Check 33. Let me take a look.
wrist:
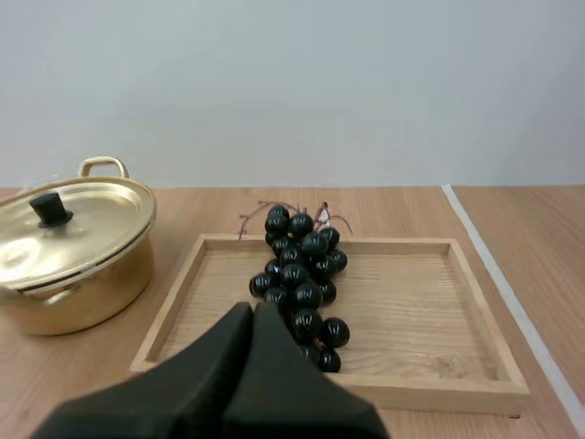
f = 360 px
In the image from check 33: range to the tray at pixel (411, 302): 0.301 m
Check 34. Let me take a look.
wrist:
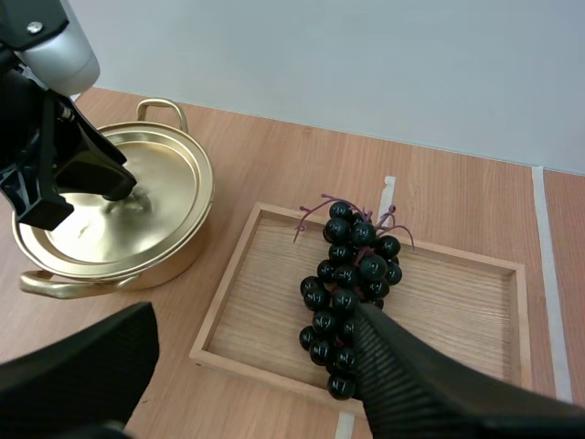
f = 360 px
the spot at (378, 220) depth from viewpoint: 0.375 m
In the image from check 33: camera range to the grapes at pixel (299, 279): 0.264 m
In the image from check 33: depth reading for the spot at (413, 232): 0.397 m
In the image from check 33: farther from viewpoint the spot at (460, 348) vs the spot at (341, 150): the spot at (341, 150)
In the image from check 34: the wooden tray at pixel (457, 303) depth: 0.316 m
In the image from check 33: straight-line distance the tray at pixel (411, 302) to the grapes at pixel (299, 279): 0.106 m
